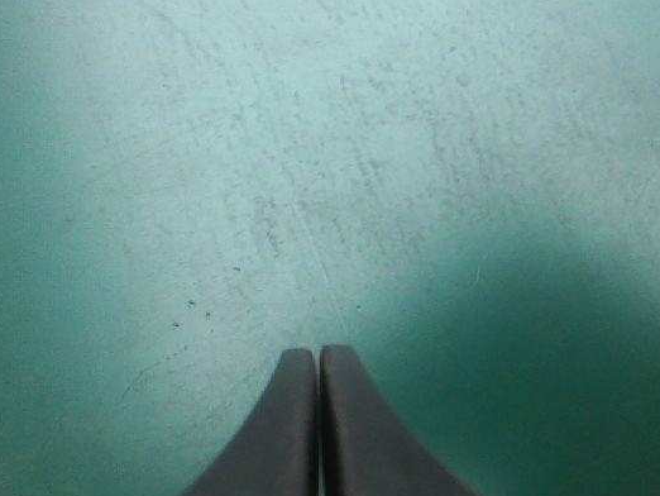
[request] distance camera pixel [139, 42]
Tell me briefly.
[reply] It's roughly 14.3 inches from the lens.
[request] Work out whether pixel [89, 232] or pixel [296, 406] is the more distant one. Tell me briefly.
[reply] Pixel [89, 232], it's more distant.
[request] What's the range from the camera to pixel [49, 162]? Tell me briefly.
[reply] That's 12.9 inches.
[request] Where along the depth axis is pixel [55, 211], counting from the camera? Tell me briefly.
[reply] I'd say 12.5 inches.
